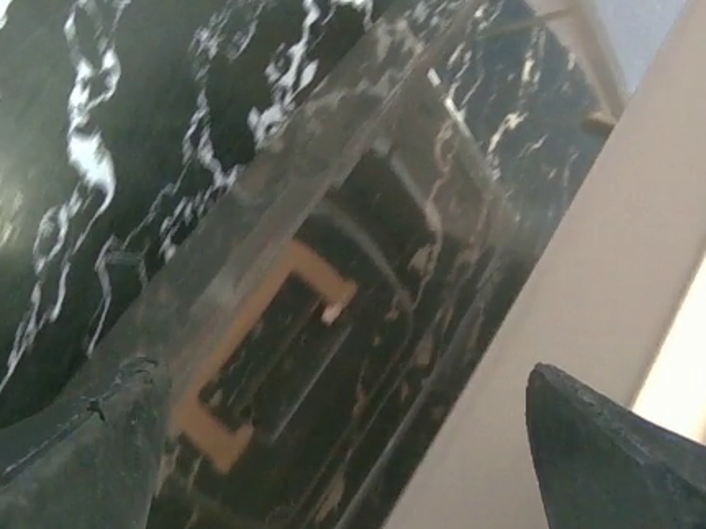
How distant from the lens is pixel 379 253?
42.9 cm

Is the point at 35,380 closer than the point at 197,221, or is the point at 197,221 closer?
the point at 35,380

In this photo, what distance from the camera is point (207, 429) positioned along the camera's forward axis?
1.181 ft

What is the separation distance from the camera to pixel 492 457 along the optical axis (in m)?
0.173

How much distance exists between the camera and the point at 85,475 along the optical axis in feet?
0.345

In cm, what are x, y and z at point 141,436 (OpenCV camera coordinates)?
(-4.0, 3.3, 13.3)

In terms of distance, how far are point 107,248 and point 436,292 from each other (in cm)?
22.4

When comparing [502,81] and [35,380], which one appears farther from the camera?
[502,81]

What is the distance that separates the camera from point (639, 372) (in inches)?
6.62

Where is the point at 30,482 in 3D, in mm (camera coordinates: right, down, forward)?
(-40, 27, 86)

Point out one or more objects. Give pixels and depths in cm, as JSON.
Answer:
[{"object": "beige handle", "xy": [246, 318], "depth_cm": 37.0}]

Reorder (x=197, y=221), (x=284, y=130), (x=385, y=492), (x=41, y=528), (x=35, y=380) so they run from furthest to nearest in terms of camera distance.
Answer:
(x=385, y=492) → (x=284, y=130) → (x=197, y=221) → (x=35, y=380) → (x=41, y=528)

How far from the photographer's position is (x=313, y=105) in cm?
38.5

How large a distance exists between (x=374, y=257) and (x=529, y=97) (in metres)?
0.184

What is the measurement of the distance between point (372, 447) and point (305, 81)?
224 millimetres

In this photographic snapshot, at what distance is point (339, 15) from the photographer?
390 mm

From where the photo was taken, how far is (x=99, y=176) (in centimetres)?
31.2

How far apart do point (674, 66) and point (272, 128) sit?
201 millimetres
